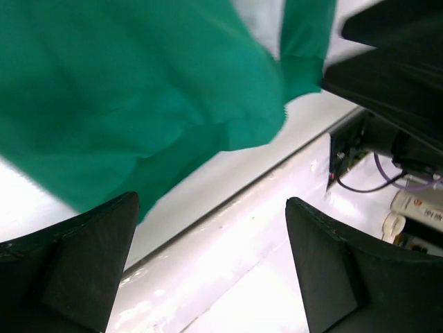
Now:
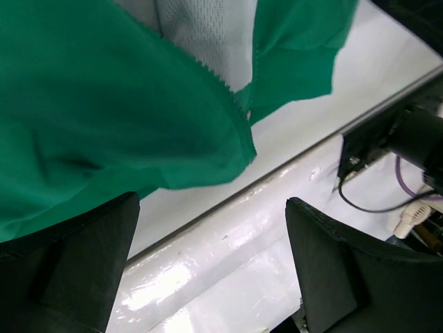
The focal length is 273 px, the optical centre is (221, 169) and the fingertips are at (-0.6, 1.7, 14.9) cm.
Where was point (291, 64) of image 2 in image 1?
[295, 68]
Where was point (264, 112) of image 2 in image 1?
[285, 99]
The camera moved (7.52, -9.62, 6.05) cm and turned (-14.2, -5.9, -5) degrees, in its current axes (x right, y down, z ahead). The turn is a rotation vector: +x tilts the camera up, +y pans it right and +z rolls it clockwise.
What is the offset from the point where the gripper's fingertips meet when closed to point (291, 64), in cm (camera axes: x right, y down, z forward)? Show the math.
In image 1: (295, 68)
Lens distortion: small
Without the rotation = (295, 68) rotated by (14.2, 5.9, 5) degrees = (352, -15)
Disparity in y = -15 − 64 = -79 px
Pixels from centre = -15 − 169 = -184 px
Depth = (focal length × move down − pixels from centre × move ahead) / disparity = (273 × (-9.62) − (-184) × 6.05) / (-79) = (-2626.26 − (-1113.2)) / (-79) = -1513.06 / (-79) = 19.2 cm
Right of the camera = (x − centre x) × depth / focal length = (291 − 221) × 19.2 / 273 = 4.9 cm
Down from the camera = (y − centre y) × depth / focal length = (64 − 169) × 19.2 / 273 = -7.4 cm
Offset = (right, down, depth) − fingertips = (4.9, -7.4, 19.2) − (-0.6, 1.7, 14.9) = (5.5, -9.1, 4.3) cm
Between the fingers? no
